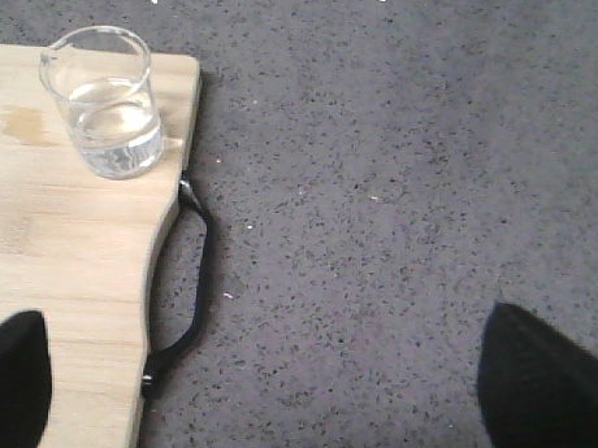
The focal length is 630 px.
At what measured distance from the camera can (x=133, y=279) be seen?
289 millimetres

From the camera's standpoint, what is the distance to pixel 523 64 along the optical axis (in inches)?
15.57

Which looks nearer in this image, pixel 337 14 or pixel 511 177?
pixel 511 177

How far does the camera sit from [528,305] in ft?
1.019

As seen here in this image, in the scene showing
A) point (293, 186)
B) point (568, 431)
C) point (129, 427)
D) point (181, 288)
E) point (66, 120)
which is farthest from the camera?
point (293, 186)

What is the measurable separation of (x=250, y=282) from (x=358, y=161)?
9.4 centimetres

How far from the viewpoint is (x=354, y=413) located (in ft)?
0.922

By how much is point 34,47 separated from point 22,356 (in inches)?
12.18

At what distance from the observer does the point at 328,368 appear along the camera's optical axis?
290mm

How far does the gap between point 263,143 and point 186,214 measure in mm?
62

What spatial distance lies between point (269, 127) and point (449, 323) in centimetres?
14.5

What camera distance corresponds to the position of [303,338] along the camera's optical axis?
0.975 feet

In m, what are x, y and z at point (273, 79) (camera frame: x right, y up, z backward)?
(-0.015, 0.088, -0.382)

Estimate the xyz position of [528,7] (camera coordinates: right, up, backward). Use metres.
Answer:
(0.153, 0.145, -0.424)

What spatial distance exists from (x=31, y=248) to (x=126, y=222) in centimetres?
4.4

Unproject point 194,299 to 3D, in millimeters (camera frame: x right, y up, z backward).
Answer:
(-50, -36, -304)

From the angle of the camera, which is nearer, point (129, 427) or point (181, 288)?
point (129, 427)

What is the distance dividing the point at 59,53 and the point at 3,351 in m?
0.221

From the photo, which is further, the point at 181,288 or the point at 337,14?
the point at 337,14

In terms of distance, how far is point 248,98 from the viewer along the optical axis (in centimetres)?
37.3

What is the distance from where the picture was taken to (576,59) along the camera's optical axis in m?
0.399

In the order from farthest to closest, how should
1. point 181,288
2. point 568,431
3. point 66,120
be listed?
point 181,288 → point 66,120 → point 568,431

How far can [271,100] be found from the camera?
0.373 m
